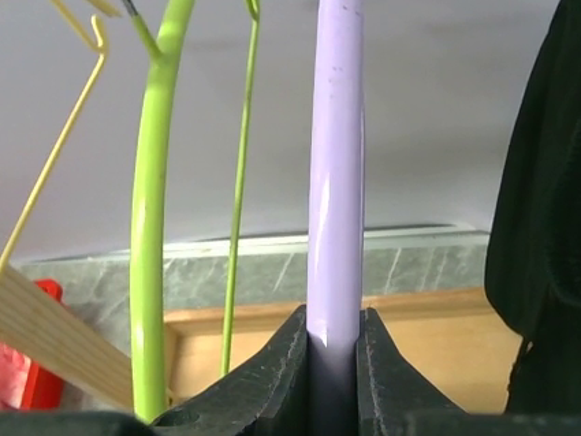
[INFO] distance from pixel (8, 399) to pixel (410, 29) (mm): 612
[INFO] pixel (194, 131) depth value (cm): 62
